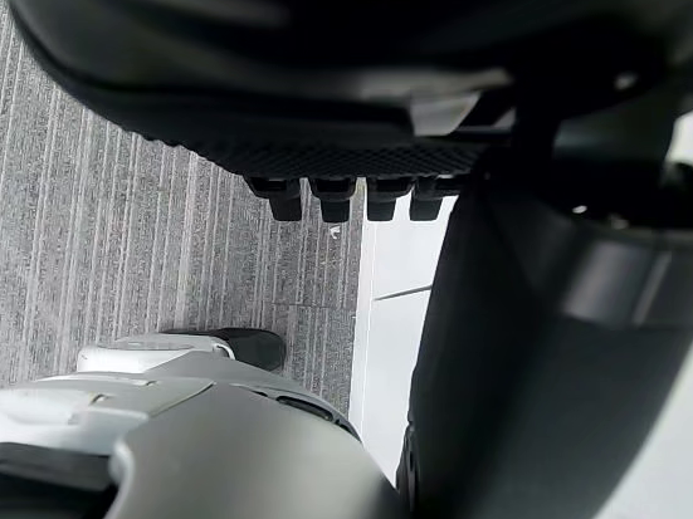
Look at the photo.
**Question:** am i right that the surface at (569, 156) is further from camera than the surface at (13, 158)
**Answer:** no

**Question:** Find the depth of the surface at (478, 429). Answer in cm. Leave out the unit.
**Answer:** 5.5

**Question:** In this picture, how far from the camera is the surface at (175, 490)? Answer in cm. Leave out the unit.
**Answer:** 5.8

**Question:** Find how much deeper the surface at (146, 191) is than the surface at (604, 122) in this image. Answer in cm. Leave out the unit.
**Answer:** 54.4

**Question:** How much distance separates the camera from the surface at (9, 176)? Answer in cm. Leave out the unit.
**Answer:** 55.9

